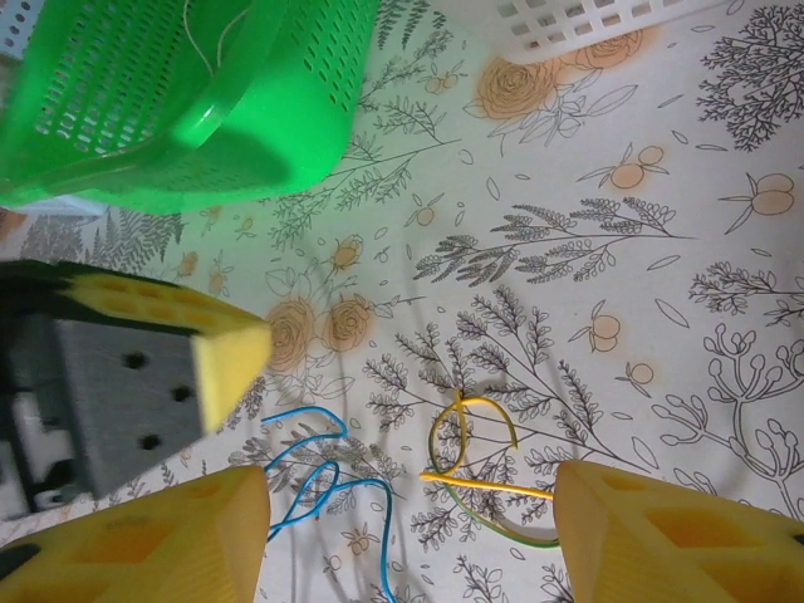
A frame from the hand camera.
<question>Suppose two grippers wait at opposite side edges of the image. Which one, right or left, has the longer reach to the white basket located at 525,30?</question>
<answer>left</answer>
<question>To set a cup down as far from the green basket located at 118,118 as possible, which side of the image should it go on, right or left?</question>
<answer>right</answer>
